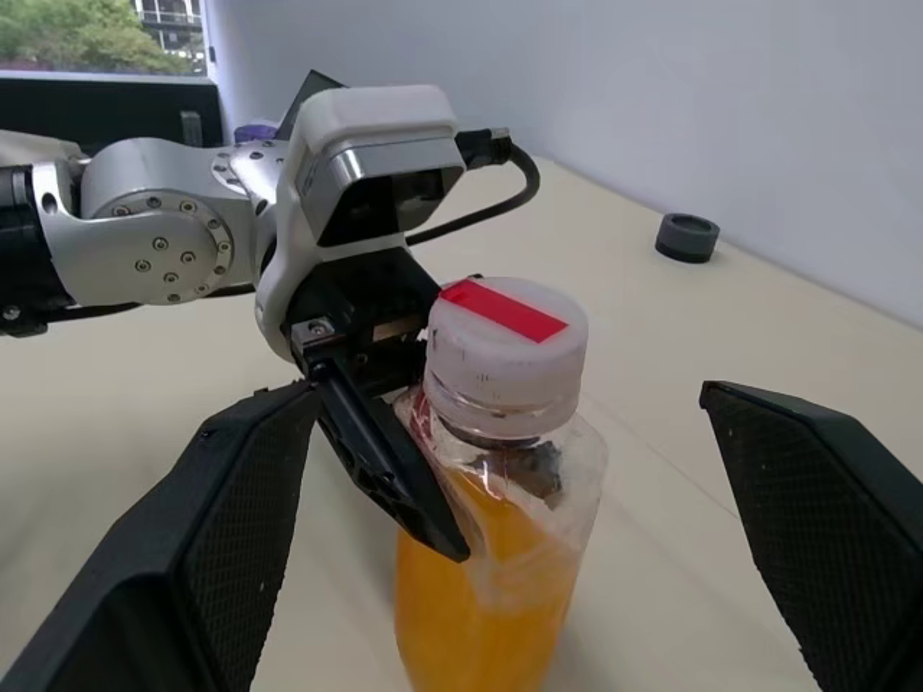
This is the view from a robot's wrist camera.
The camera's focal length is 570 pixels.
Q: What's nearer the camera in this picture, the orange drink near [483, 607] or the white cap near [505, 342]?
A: white cap
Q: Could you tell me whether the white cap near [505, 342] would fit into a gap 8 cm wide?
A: Yes
